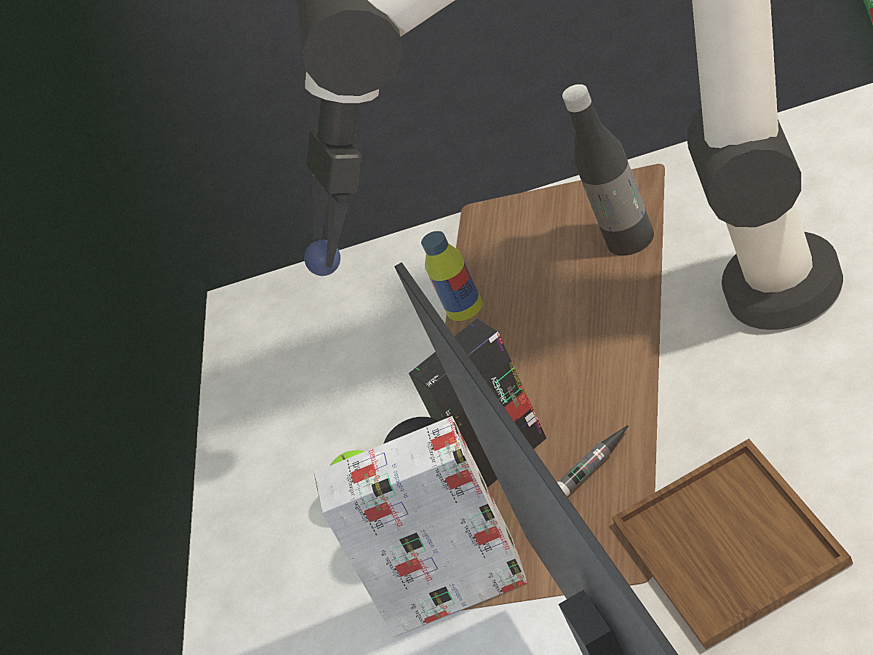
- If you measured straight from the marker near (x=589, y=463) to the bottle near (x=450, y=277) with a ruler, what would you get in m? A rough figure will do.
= 0.3
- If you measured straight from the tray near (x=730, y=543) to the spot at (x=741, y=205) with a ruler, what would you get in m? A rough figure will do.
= 0.4
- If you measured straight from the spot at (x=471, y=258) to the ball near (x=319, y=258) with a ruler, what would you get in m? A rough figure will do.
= 0.4
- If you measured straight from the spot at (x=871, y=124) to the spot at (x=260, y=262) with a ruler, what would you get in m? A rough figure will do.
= 1.8
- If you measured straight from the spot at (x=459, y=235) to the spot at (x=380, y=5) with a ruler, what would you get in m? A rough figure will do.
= 0.6
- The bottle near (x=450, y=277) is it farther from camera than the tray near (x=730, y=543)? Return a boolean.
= true
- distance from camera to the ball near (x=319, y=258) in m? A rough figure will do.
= 2.2
